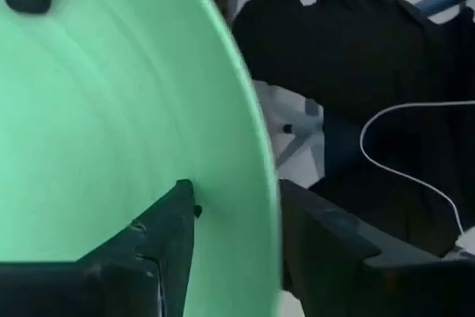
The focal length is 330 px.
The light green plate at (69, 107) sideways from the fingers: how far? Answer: 6.5 centimeters left
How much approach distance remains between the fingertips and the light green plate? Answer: 3.0 centimeters
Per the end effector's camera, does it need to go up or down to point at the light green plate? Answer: Up
